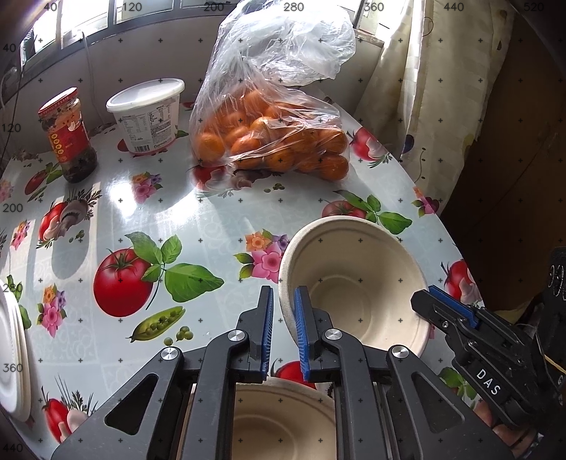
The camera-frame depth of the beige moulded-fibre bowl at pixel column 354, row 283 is 7.4 in.
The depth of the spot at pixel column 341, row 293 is 7.2 in.
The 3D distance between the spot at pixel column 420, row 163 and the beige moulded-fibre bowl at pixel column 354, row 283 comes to 13.3 in.
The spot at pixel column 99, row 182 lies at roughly 8.5 in from the camera.
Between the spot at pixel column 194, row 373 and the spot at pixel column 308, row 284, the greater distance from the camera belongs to the spot at pixel column 308, row 284.
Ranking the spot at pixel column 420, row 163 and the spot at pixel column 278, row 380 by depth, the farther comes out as the spot at pixel column 420, row 163.
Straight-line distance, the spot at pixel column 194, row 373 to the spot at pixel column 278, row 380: 2.1 in.
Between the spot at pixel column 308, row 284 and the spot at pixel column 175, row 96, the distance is 11.0 in.
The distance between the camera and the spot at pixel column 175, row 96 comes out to 8.5 in.
